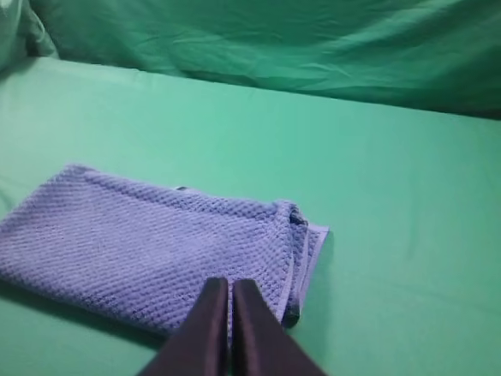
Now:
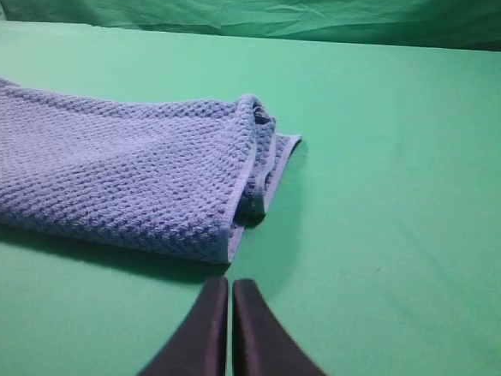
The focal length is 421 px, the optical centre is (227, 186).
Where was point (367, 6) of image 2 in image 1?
[392, 72]
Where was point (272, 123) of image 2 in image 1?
[305, 226]
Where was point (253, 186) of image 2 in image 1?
[291, 298]
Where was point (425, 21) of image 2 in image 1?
[444, 89]
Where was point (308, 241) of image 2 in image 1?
[333, 343]
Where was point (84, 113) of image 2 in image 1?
[151, 202]
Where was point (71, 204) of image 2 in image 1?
[156, 309]
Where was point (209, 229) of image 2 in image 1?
hidden
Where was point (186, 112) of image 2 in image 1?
[234, 211]
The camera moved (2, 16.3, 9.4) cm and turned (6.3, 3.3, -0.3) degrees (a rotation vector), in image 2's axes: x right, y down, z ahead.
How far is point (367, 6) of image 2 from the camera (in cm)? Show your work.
In image 1: (392, 72)
Lens distortion: small
Without the rotation = (392, 72) rotated by (-6.3, -3.3, 0.3) degrees = (362, 123)
Parallax in y = 123 - 6 = 117 px
Pixels from centre = 123 - 186 = -63 px
Depth = (focal length * move down - pixels from centre * move ahead) / parallax = (421 * 16.3 - (-63) * 9.4) / 117 = (6862.3 - (-592.2)) / 117 = 7454.5 / 117 = 63.7 cm
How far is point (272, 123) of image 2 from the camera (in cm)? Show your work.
In image 1: (305, 226)
Lens distortion: small
Without the rotation = (305, 226) rotated by (-6.3, -3.3, 0.3) degrees = (281, 273)
Parallax in y = 273 - 123 = 150 px
Pixels from centre = 273 - 186 = 87 px
Depth = (focal length * move down - pixels from centre * move ahead) / parallax = (421 * 16.3 - 87 * 9.4) / 150 = (6862.3 - 817.8) / 150 = 6044.5 / 150 = 40.3 cm
